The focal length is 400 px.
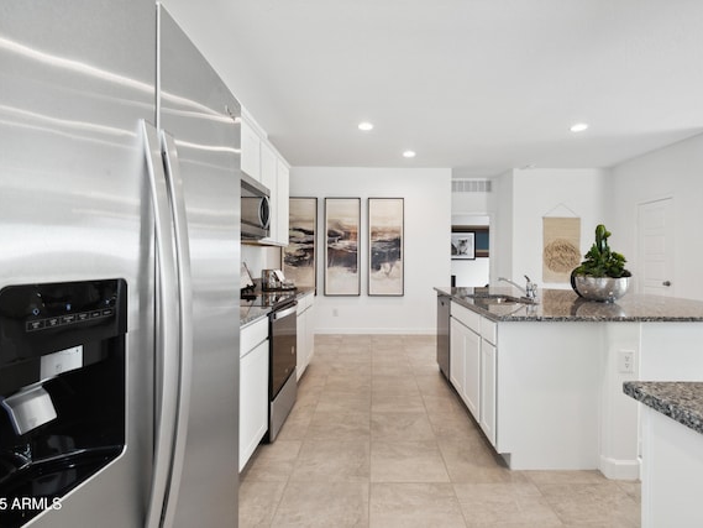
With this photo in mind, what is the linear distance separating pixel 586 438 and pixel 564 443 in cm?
13

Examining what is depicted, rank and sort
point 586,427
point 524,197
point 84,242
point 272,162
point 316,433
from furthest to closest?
point 524,197, point 272,162, point 316,433, point 586,427, point 84,242

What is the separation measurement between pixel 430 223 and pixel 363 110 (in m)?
2.82

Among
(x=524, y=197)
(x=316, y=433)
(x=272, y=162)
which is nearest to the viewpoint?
(x=316, y=433)

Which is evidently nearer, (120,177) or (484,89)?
(120,177)

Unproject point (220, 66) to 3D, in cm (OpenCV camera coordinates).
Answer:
(-100, -151, 311)

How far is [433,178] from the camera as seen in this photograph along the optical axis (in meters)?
6.43

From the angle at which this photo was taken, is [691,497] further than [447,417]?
No

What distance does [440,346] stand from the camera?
13.6 ft

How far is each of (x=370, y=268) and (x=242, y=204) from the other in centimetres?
375

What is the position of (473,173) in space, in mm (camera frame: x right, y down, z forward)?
(2118, -1556, 6818)

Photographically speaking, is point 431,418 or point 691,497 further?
point 431,418

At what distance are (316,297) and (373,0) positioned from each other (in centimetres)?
469

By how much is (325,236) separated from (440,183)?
2.05 meters

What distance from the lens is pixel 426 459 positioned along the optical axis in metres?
2.39

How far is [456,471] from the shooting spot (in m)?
2.24

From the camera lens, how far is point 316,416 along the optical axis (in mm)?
3086

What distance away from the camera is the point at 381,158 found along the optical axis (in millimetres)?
5865

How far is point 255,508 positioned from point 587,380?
1922mm

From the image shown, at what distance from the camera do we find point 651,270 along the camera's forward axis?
18.2ft

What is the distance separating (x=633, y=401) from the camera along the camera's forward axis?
7.03 feet

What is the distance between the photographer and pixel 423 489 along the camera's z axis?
6.84ft

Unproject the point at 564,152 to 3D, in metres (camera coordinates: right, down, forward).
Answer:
(2.98, -1.56, 5.49)
